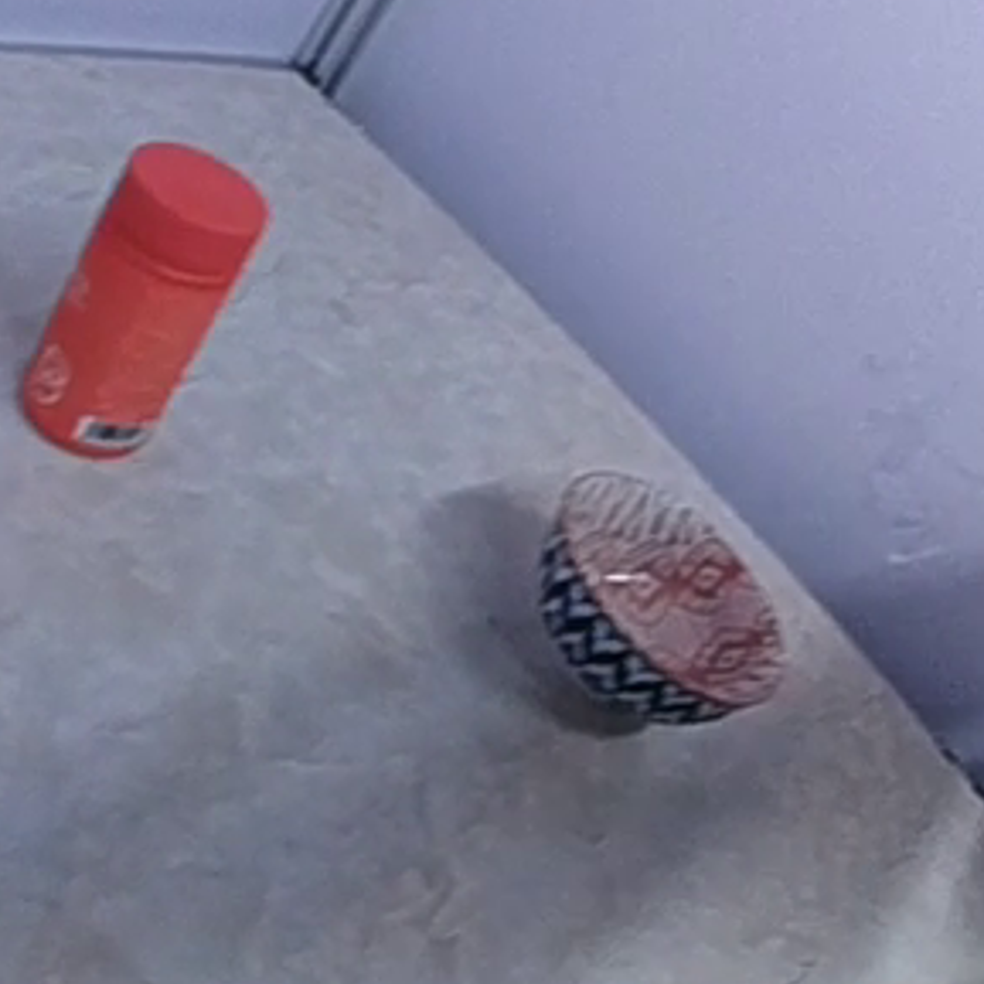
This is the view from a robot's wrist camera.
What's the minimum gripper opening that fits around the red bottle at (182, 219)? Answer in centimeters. 4.8cm.
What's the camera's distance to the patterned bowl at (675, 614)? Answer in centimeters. 51.5cm.
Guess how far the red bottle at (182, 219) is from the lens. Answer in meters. 0.365m.
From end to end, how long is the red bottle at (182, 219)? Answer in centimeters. 11.4cm.
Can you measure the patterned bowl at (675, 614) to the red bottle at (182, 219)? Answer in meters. 0.282m.
